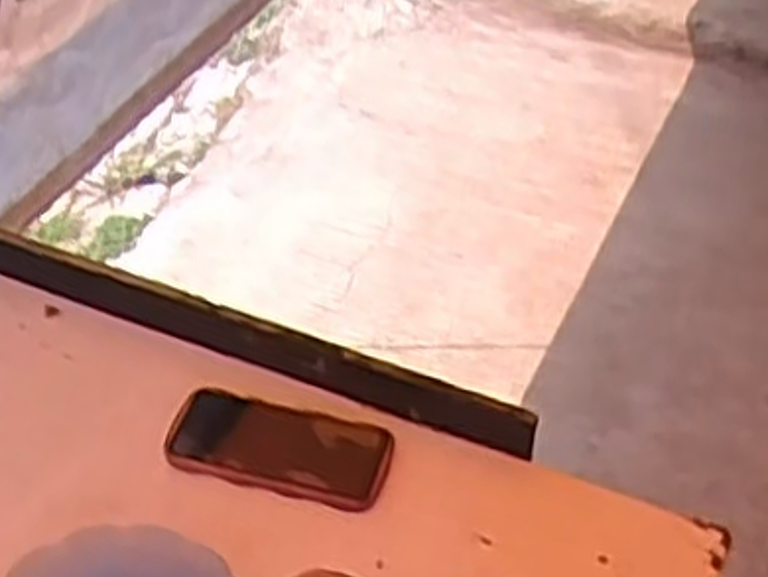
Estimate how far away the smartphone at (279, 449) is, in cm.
92.6
